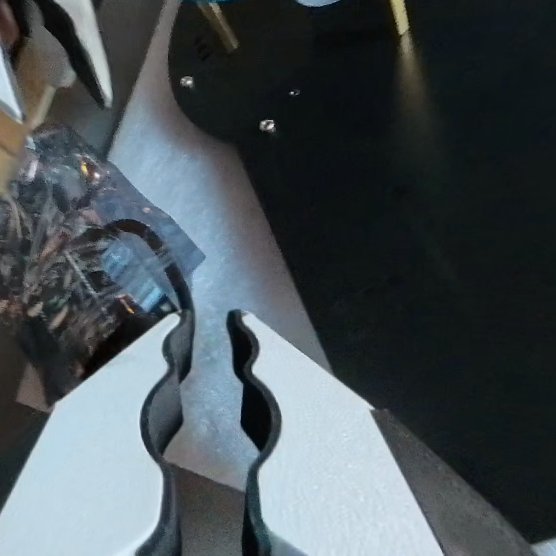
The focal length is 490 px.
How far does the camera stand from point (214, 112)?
0.687ft

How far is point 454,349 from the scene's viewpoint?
13.1cm

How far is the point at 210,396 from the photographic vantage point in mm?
161

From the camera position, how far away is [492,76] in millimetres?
163

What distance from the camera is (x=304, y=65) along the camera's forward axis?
199 millimetres

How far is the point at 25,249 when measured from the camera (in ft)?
0.55

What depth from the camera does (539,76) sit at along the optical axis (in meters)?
0.16

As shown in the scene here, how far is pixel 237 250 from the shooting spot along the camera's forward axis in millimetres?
183
